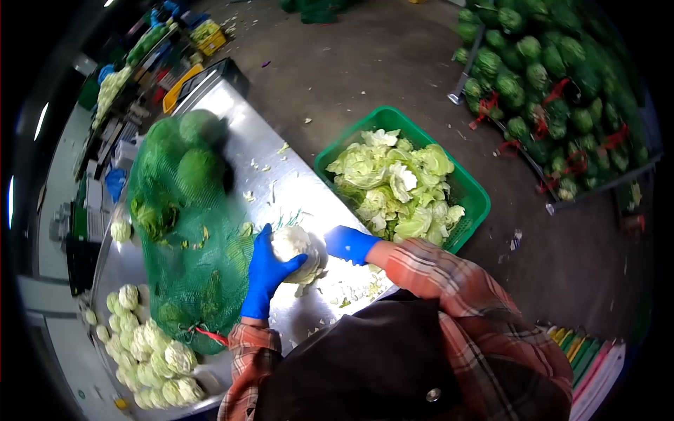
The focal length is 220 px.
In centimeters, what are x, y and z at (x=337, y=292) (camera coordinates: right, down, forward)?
(-0.9, 19.1, 48.4)

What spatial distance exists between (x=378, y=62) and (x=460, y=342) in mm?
1829

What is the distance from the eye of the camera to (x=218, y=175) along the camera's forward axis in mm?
531

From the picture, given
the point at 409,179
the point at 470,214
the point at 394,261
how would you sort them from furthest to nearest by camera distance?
the point at 470,214
the point at 409,179
the point at 394,261

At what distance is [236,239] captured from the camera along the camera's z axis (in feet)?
1.68

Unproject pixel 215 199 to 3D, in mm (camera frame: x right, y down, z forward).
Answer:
(-327, -29, 492)

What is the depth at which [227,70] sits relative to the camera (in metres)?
1.28

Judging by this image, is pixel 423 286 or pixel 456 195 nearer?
pixel 423 286

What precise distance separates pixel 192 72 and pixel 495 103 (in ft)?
8.45

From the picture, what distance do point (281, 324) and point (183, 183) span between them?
434mm

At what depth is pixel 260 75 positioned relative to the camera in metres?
1.60

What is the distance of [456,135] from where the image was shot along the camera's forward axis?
4.224ft

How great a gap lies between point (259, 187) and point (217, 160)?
163 mm

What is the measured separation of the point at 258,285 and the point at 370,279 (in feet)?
0.83

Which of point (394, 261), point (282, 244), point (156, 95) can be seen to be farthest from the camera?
point (156, 95)

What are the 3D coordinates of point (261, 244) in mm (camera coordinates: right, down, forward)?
(-157, 66, 404)

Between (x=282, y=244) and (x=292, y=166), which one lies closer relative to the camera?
(x=282, y=244)

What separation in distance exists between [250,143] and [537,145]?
5.015ft

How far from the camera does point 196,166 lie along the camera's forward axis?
466 millimetres

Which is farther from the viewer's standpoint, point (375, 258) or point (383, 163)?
point (383, 163)

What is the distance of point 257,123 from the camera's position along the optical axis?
2.018ft

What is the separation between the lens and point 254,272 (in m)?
0.37

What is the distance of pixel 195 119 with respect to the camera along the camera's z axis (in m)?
0.50
